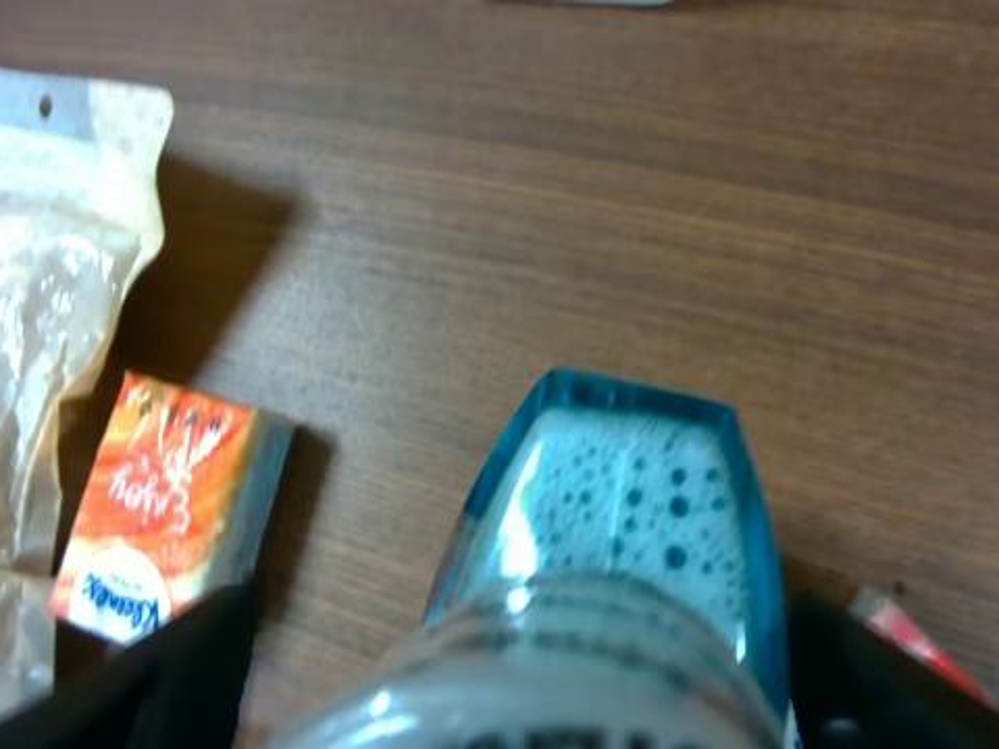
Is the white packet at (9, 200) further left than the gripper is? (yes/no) Yes.
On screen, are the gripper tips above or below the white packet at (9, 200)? Below.
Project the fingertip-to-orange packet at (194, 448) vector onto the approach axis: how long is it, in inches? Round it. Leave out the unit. 4
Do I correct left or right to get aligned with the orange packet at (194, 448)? left
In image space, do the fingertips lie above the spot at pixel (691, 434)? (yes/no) No.
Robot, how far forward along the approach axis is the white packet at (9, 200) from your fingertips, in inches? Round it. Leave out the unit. 6
